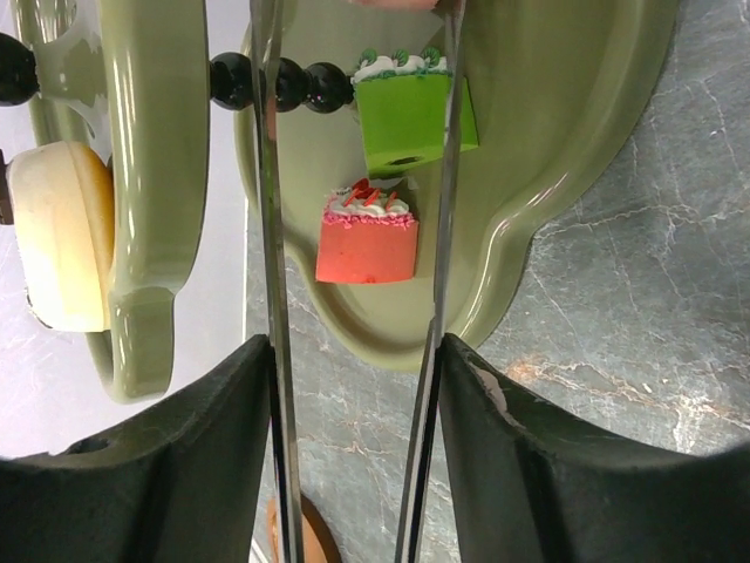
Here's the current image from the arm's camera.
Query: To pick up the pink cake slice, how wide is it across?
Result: A grasp on the pink cake slice requires a jaw opening of about 4.5cm.
